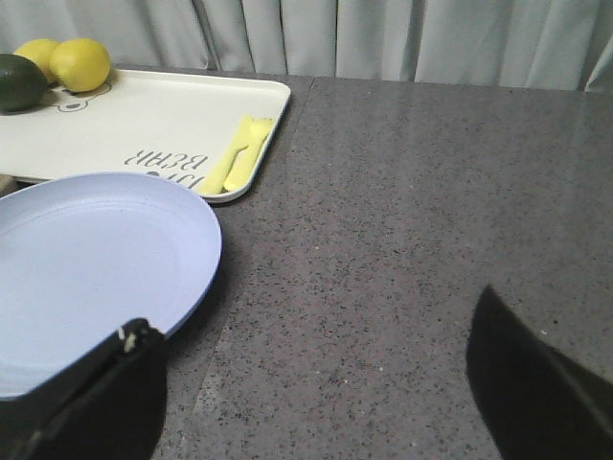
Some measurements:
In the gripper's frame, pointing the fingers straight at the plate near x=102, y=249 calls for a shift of 17.5 cm left and 9.5 cm down.
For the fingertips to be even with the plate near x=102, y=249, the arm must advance 26.9 cm.
